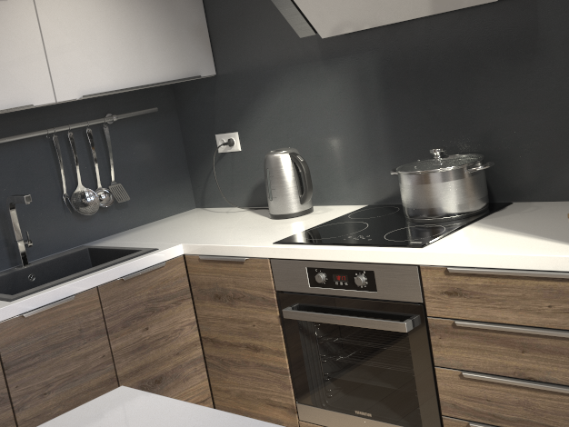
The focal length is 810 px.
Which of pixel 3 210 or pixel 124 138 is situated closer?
pixel 3 210

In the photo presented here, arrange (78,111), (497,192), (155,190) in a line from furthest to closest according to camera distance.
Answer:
(155,190) > (78,111) > (497,192)

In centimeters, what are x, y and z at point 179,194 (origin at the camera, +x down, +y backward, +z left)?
(-9, -380, 50)

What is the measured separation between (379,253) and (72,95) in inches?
53.7

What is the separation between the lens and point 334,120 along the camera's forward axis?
10.4 feet

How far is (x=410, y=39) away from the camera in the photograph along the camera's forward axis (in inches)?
113

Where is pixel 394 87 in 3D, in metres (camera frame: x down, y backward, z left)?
(-0.46, -2.95, -0.40)

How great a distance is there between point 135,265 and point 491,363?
4.25ft

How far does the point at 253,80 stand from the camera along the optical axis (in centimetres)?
341

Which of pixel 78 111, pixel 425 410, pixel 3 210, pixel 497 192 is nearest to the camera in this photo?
pixel 425 410

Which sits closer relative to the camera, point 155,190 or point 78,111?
point 78,111

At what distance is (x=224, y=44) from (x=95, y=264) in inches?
43.0

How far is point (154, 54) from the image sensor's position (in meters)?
3.30

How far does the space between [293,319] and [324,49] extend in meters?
1.07

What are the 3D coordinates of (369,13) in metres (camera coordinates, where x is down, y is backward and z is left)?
(-0.69, -2.81, -0.29)

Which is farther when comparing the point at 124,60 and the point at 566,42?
the point at 124,60

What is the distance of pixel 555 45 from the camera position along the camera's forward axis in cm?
252

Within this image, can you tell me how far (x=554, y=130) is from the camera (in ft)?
8.50

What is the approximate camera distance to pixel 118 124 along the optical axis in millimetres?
3548

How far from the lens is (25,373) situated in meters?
2.56

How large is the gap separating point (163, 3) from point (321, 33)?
75 cm

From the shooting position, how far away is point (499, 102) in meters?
2.69

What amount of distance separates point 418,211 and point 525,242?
1.59 feet
